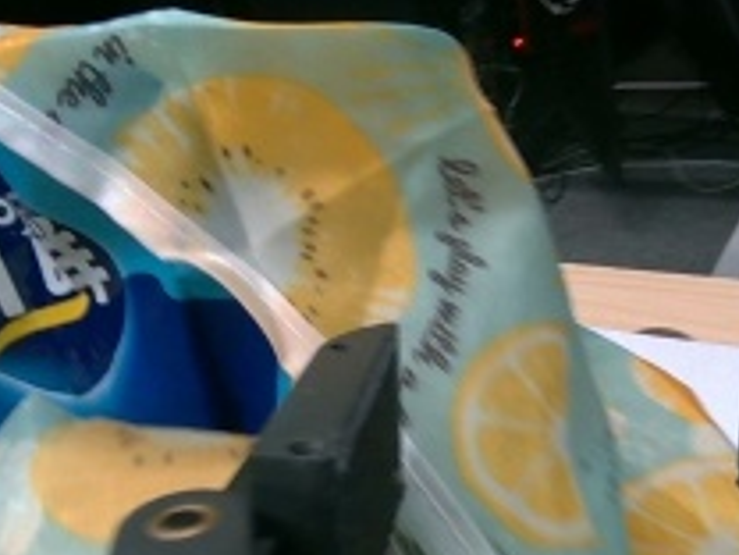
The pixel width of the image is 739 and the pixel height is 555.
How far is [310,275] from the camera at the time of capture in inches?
5.63

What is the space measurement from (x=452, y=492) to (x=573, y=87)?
172.0 cm

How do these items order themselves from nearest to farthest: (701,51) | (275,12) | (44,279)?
(44,279) → (275,12) → (701,51)

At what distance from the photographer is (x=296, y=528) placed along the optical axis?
2.77 inches

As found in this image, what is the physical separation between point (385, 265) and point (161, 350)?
63 mm

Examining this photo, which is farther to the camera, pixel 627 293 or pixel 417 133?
pixel 627 293

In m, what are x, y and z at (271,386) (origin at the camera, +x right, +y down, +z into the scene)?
(-0.020, 0.023, 0.166)

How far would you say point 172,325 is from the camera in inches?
6.71

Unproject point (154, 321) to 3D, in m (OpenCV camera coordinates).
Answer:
(-0.045, 0.010, 0.175)

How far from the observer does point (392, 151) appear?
0.14 meters

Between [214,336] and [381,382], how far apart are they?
85 mm

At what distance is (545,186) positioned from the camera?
78.91 inches

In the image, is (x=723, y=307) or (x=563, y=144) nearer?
(x=723, y=307)

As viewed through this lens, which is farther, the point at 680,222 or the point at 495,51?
the point at 495,51

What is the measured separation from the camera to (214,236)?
148 mm

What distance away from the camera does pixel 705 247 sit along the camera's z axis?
1.58 m

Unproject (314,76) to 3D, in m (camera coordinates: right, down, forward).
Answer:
(-0.008, -0.033, 0.133)

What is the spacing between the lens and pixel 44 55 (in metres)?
0.15

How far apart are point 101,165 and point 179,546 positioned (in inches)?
3.86

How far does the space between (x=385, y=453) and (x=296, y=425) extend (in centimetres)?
1.5

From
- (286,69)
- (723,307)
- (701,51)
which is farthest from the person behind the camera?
(701,51)

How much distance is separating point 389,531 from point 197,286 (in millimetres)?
86

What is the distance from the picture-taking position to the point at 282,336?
5.34 inches
